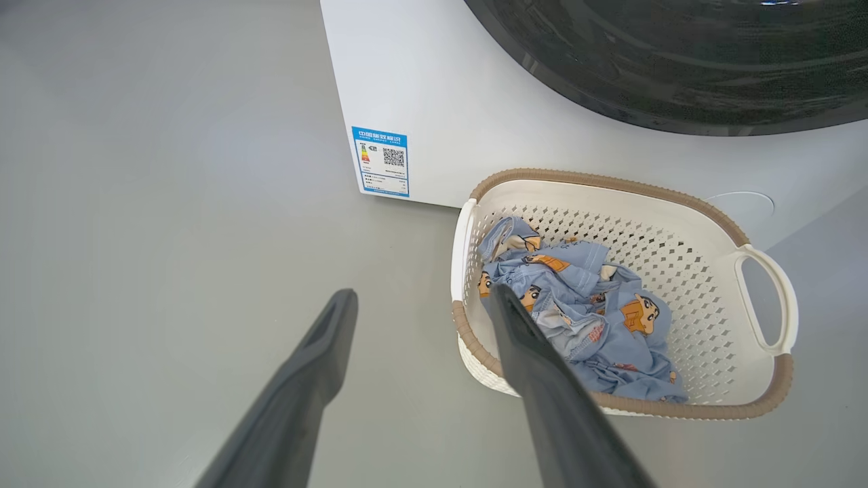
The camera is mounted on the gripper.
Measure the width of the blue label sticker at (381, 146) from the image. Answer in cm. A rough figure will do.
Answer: 6 centimeters
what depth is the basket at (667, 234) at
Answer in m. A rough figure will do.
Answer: 0.36 meters
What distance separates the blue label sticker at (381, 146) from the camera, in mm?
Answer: 385 millimeters
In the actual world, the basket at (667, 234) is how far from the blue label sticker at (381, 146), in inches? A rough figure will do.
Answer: 13 inches
